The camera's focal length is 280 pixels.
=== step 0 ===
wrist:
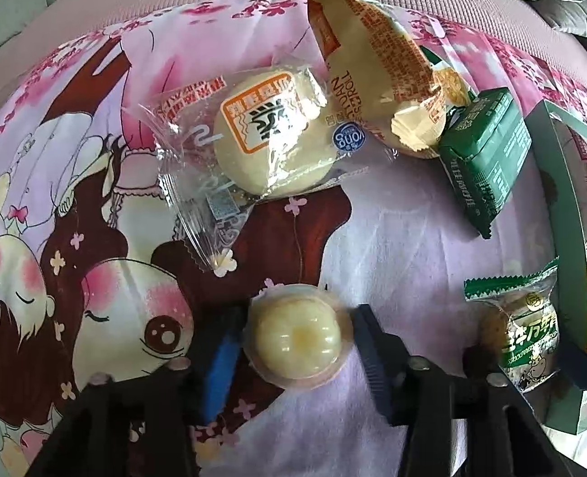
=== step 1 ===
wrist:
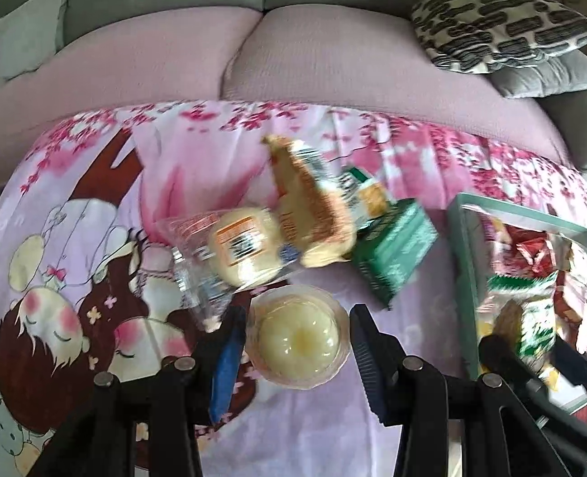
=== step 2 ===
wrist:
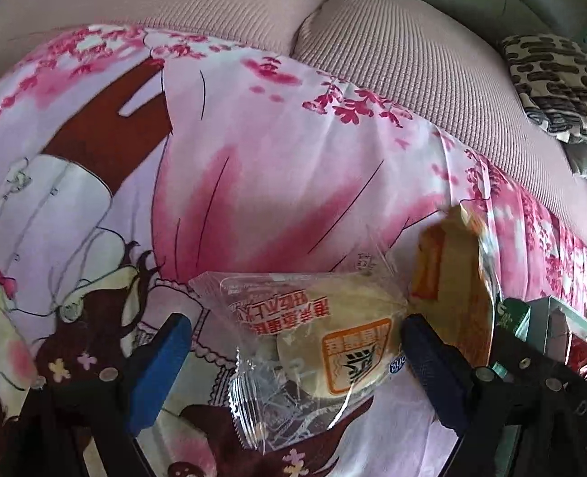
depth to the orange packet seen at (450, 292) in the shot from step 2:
10 centimeters
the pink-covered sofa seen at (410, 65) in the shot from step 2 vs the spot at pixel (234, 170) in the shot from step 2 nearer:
the spot at pixel (234, 170) in the shot from step 2
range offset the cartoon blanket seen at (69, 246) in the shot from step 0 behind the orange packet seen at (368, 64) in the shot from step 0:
3 centimeters
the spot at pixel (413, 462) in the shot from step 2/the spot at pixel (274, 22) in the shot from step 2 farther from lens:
the spot at pixel (274, 22) in the shot from step 2
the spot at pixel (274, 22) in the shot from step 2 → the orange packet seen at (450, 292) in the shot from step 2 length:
34 centimeters
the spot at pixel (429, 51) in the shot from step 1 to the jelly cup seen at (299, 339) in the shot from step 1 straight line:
55 centimeters
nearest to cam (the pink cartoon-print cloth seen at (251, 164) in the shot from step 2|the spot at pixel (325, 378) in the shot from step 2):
the spot at pixel (325, 378) in the shot from step 2
